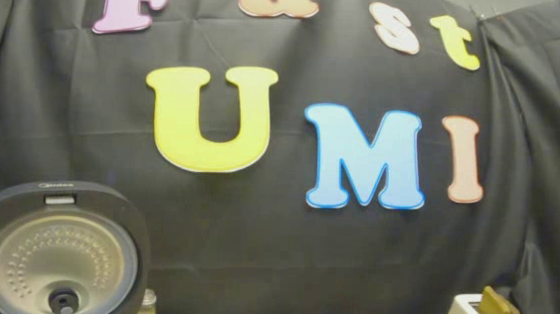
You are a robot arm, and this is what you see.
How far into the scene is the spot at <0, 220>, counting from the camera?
22.9 cm
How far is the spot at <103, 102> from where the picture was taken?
75.6 cm
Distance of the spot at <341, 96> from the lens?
88.4 cm
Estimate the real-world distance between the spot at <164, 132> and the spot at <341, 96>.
49.8 cm
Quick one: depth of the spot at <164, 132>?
77.8 cm
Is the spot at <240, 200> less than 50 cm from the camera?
No
